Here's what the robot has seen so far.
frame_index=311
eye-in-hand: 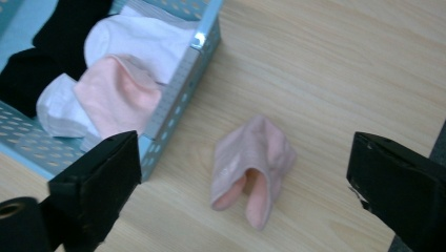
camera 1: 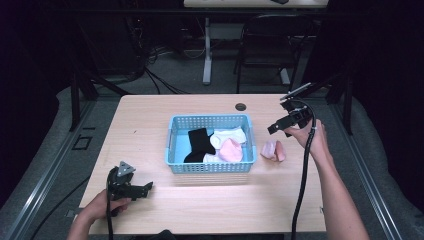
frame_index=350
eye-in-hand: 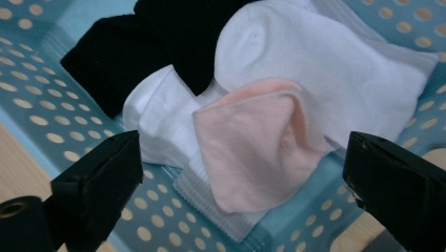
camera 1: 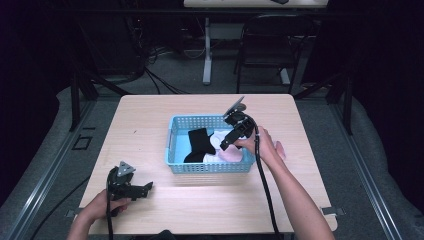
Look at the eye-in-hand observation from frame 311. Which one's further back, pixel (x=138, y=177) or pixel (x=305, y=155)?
Pixel (x=305, y=155) is more distant.
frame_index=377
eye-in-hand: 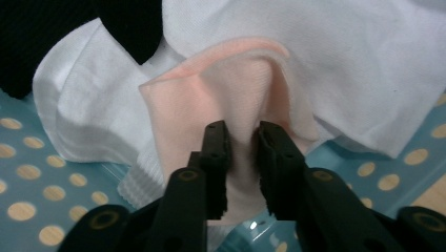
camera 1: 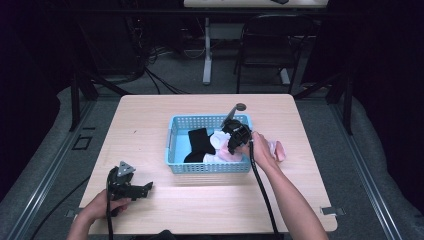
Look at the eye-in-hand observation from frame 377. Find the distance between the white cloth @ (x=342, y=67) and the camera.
It's 10.0 centimeters away.
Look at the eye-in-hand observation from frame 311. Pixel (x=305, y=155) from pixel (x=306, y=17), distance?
Around 16.0 centimeters, point to point.
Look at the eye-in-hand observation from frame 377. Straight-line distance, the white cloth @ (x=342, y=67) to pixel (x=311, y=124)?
Somewhere around 2.8 centimeters.
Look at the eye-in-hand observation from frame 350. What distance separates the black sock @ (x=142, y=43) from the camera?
About 18.6 centimeters.
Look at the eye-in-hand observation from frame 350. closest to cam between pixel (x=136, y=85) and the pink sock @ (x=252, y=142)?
That would be the pink sock @ (x=252, y=142).
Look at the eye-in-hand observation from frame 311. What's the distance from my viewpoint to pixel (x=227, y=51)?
Depth: 26.7 centimeters.
